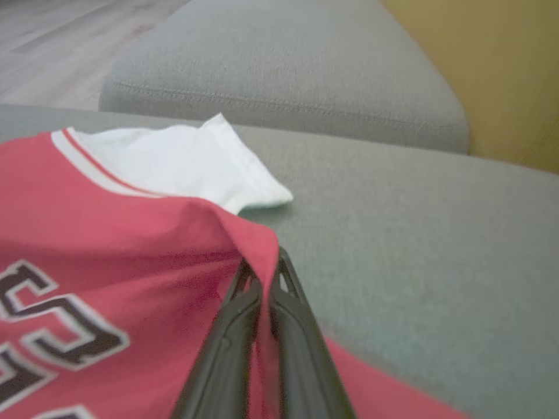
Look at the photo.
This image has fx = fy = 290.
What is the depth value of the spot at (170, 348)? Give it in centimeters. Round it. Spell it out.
Ten centimetres
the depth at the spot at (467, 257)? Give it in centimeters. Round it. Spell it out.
Seventeen centimetres
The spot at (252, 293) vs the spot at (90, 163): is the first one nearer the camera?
Yes
